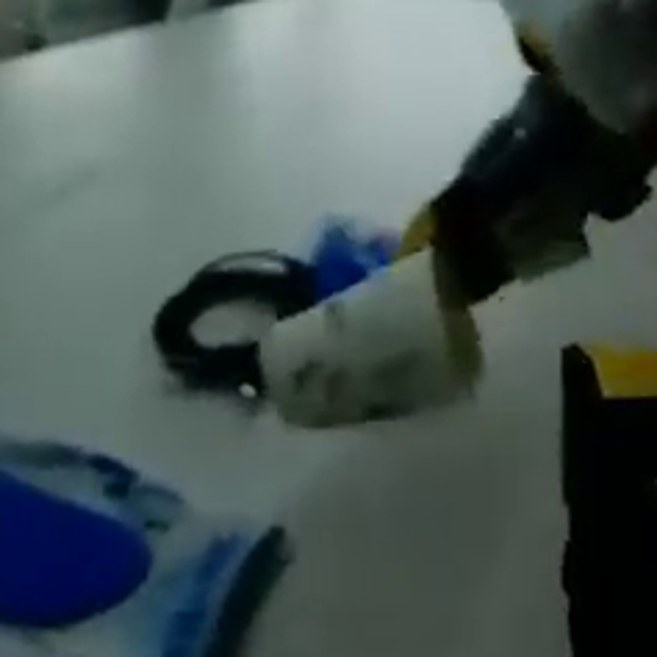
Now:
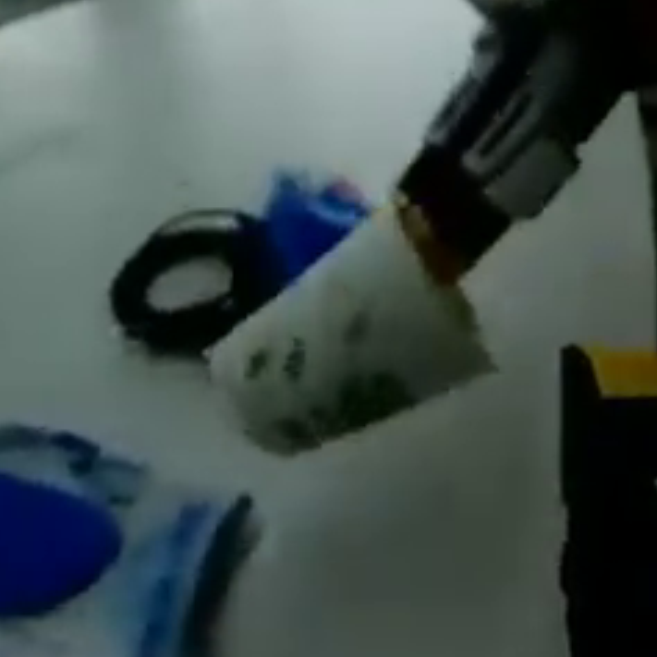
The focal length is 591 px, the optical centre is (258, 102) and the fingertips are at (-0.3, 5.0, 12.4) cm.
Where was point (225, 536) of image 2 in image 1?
[255, 566]
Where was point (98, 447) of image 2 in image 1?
[136, 473]
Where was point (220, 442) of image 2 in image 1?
[255, 477]
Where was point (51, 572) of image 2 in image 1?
[77, 588]
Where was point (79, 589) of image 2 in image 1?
[106, 605]
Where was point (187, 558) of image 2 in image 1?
[214, 586]
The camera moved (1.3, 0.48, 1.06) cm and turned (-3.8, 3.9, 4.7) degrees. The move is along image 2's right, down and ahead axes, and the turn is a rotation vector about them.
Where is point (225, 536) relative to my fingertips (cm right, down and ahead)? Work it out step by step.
Match in image 1: (255, 566)
Lens distortion: too large to triangulate
Estimated depth ≈ 19.2 cm
Right of the camera ≈ -1.3 cm
Down from the camera ≈ 17.6 cm
Offset = (right, down, depth) − fingertips = (-1.3, 17.6, 19.2) − (-0.3, 5.0, 12.4) = (-1.0, 12.6, 6.8) cm
Would the fingertips close on that exact spot? no
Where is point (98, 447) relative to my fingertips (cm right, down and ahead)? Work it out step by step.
Match in image 1: (136, 473)
Lens distortion: too large to triangulate
Estimated depth ≈ 23.9 cm
Right of the camera ≈ -7.6 cm
Down from the camera ≈ 16.4 cm
Offset = (right, down, depth) − fingertips = (-7.6, 16.4, 23.9) − (-0.3, 5.0, 12.4) = (-7.3, 11.4, 11.5) cm
Would the fingertips close on that exact spot? no
